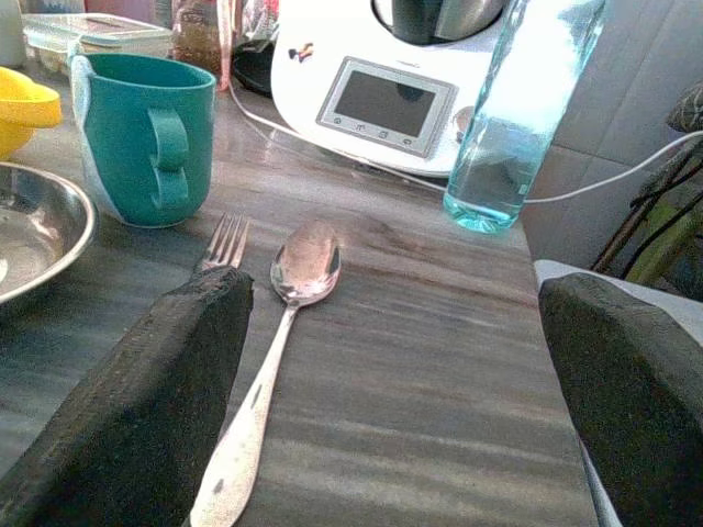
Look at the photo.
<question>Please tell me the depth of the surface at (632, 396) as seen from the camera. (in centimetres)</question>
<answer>Depth: 6.9 cm.</answer>
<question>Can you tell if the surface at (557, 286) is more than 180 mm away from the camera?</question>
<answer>no</answer>
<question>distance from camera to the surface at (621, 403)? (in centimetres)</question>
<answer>Roughly 7.2 cm from the viewpoint.</answer>
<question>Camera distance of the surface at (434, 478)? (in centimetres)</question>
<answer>About 17.9 cm.</answer>
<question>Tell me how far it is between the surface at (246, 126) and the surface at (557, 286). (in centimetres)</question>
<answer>Roughly 47.5 cm in a straight line.</answer>
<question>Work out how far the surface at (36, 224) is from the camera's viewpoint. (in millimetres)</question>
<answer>Maybe 247 mm.</answer>
